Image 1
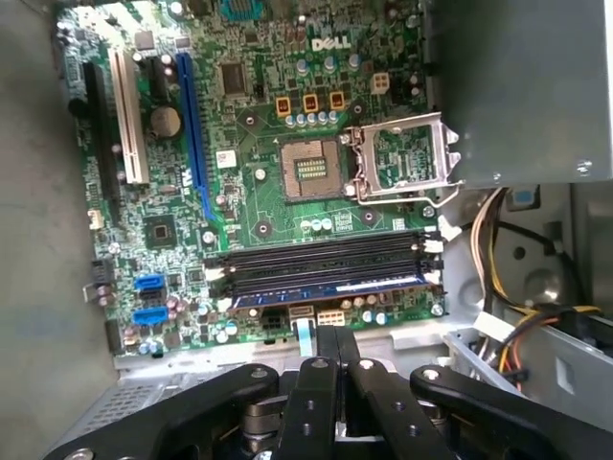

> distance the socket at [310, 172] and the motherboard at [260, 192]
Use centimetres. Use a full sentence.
The segment joining the socket at [310, 172] and the motherboard at [260, 192] has a length of 3.8 centimetres.
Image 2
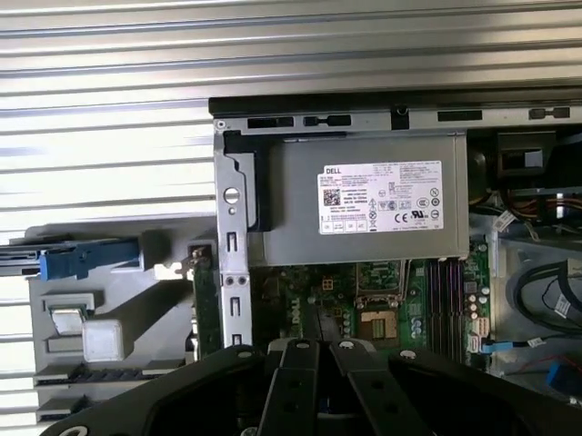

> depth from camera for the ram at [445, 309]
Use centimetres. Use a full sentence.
Relative to the camera, the ram at [445, 309] sits at a depth of 36.5 centimetres.
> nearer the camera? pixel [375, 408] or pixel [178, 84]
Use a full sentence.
Between pixel [375, 408] and pixel [178, 84], the one closer to the camera is pixel [375, 408].
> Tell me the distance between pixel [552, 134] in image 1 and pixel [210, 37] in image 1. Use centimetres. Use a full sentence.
In the real scene, pixel [552, 134] in image 1 and pixel [210, 37] in image 1 are separated by 21.4 centimetres, point to point.
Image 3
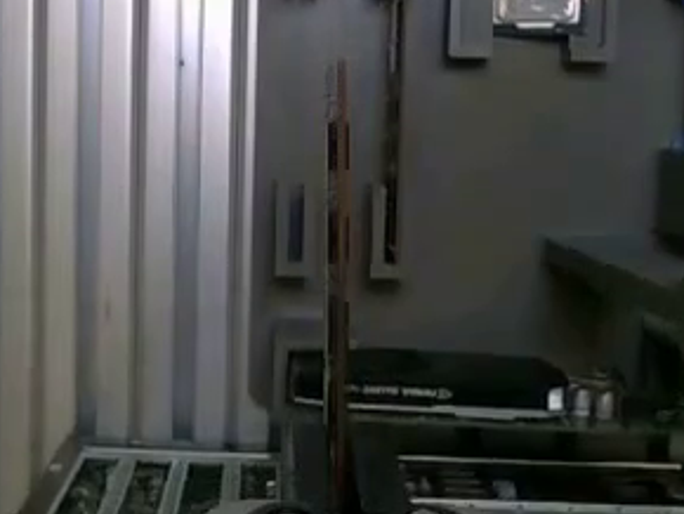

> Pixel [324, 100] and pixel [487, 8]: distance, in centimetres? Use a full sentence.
A straight line from pixel [324, 100] to pixel [487, 8] would be 7.1 centimetres long.
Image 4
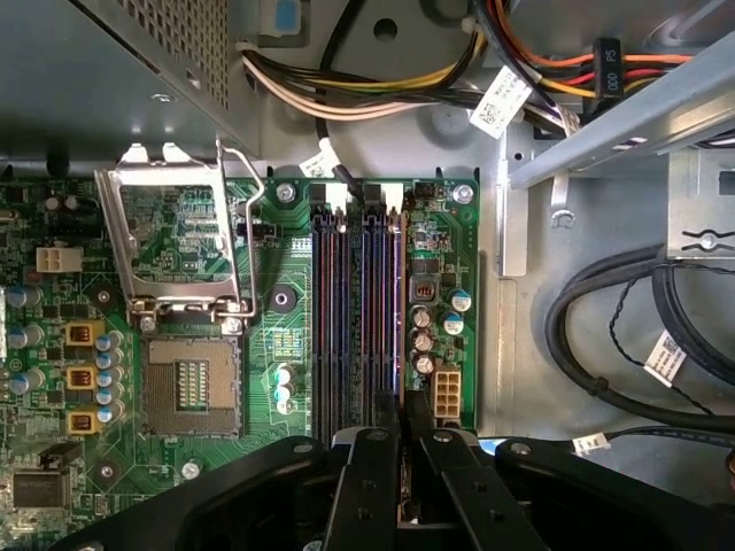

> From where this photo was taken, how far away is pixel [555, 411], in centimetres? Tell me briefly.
The depth of pixel [555, 411] is 20.1 centimetres.
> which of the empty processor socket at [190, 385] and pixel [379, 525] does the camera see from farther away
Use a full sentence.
Between pixel [379, 525] and the empty processor socket at [190, 385], the one that lies farther from the camera is the empty processor socket at [190, 385].
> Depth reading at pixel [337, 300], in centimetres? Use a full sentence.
From where the picture was taken, pixel [337, 300] is about 18.1 centimetres away.
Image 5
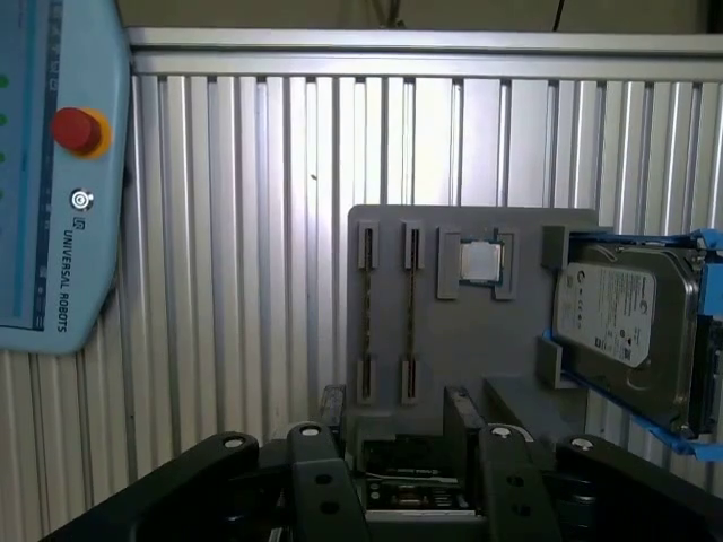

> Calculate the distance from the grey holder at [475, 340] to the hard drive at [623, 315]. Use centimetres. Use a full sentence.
A straight line from the grey holder at [475, 340] to the hard drive at [623, 315] would be 12.2 centimetres long.
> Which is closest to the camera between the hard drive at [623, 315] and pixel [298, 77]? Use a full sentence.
Of the two, the hard drive at [623, 315] and pixel [298, 77], the one nearest the camera is the hard drive at [623, 315].
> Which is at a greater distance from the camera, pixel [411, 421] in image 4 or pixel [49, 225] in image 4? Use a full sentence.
Of pixel [411, 421] in image 4 and pixel [49, 225] in image 4, the one with the larger depth is pixel [49, 225] in image 4.
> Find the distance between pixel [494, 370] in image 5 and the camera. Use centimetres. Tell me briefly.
Pixel [494, 370] in image 5 sits 37.6 centimetres from the camera.
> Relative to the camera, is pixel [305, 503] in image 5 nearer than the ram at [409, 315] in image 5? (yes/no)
yes
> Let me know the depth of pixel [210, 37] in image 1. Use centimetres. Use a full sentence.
Looking through the camera, pixel [210, 37] in image 1 is about 25.3 centimetres away.
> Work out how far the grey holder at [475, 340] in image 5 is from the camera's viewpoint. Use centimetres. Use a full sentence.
The photo places the grey holder at [475, 340] in image 5 at a depth of 37.3 centimetres.
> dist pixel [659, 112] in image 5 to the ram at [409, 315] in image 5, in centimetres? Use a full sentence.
A string stretched from pixel [659, 112] in image 5 to the ram at [409, 315] in image 5 would measure 26.4 centimetres.
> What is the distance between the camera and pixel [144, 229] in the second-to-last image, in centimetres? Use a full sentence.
In camera coordinates, pixel [144, 229] in the second-to-last image has a depth of 18.3 centimetres.
